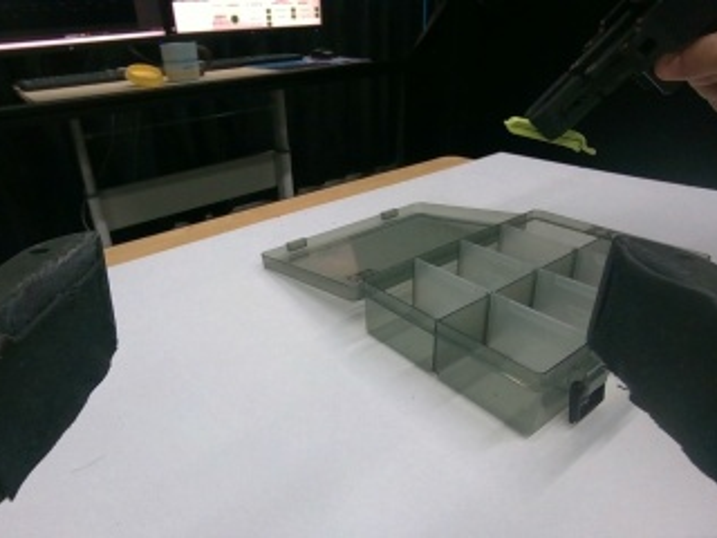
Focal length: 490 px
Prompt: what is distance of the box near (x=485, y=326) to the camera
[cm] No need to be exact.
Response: The box near (x=485, y=326) sits about 31 cm away.

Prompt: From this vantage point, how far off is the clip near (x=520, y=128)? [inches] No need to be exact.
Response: Roughly 14 in from the viewpoint.

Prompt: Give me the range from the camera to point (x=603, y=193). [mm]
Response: Around 608 mm.

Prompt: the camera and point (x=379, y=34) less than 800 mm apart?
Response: Nope

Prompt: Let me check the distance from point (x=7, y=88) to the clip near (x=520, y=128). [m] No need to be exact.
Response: Estimated: 1.45 m.

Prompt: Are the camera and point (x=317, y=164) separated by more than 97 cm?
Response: Yep

